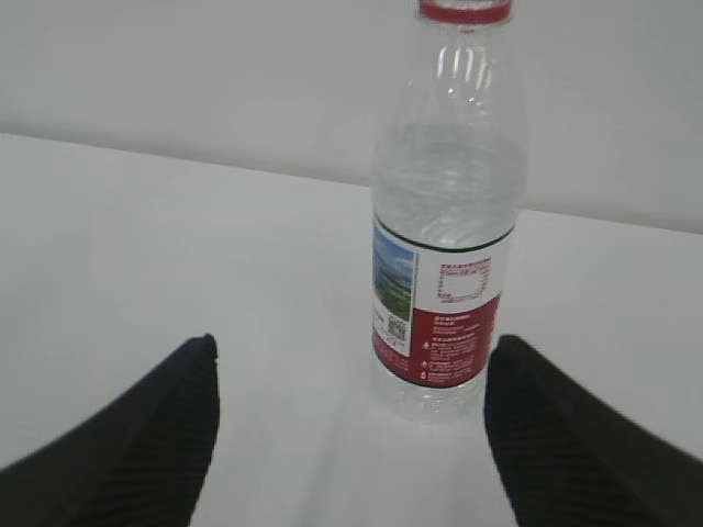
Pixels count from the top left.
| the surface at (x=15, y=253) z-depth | 42cm |
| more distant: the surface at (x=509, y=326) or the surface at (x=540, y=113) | The surface at (x=540, y=113) |
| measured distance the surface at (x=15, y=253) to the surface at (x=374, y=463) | 32cm |
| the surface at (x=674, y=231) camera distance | 43cm |
